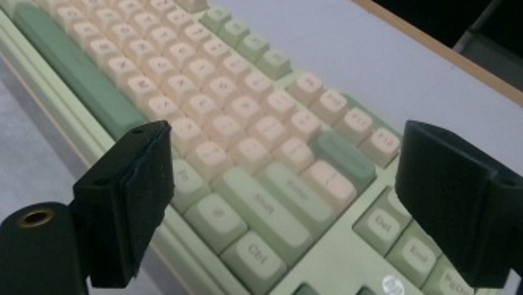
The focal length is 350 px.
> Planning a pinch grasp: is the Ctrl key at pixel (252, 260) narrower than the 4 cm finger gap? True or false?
True.
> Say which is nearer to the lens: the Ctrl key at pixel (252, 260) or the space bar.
The Ctrl key.
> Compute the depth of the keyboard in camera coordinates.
14.3 cm.
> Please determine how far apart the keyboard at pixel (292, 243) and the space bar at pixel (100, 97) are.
11.7 cm.
